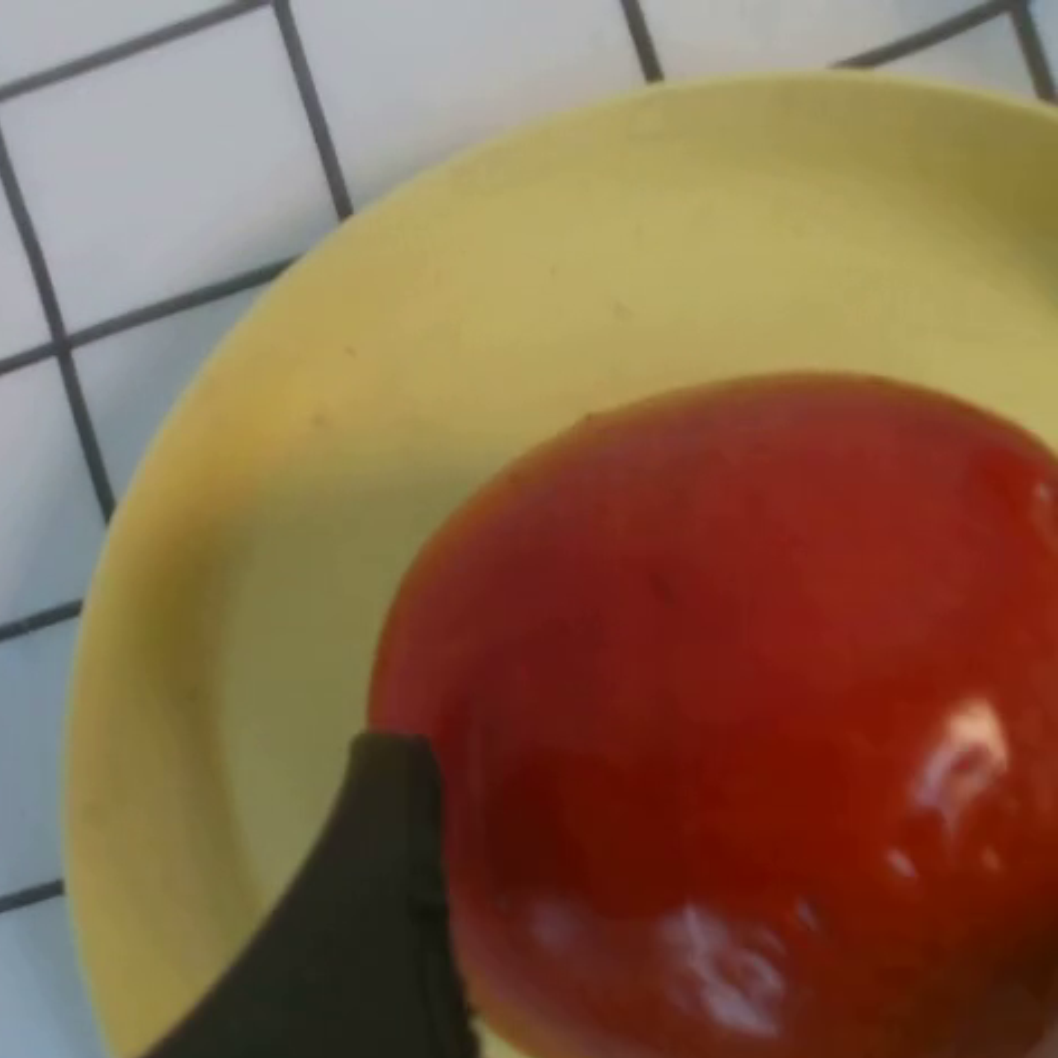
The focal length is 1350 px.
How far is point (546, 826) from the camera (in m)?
0.104
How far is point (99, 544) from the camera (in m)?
0.207
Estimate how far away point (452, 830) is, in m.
0.113
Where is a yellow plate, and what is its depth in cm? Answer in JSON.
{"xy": [658, 240], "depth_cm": 18.8}
